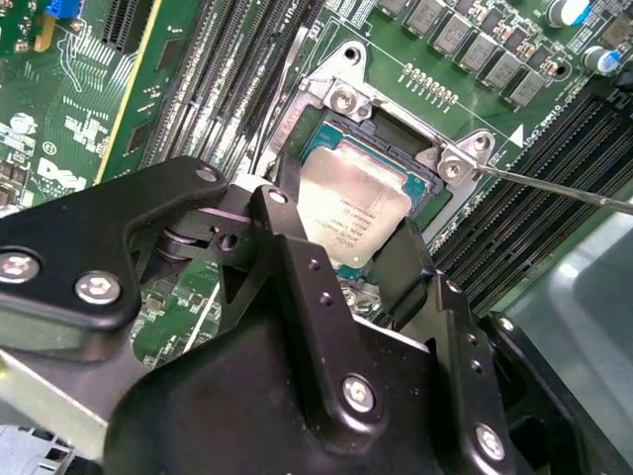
Let me know the depth of the point at <385, 335>.
around 8.9 centimetres
How far into the scene is the point at <411, 299>, counting from the camera?
around 12.5 centimetres
Along the viewing direction, how far away is the point at <340, 42>?
around 12.7 centimetres
What's the 3D distance the point at <340, 302> to the point at <411, 299>?
around 5.2 centimetres
Quick one: the point at <30, 162> nearer the lens than the point at <399, 327>? Answer yes or no.
no
Quick check: how far is the point at <385, 335> from the point at <30, 162>?
around 15.3 centimetres
From this vantage point, how far off is the point at <503, 17>?
around 12.1 centimetres
Is the point at <340, 302> less than 3.4 centimetres away from where the picture was taken? Answer yes or no.
no
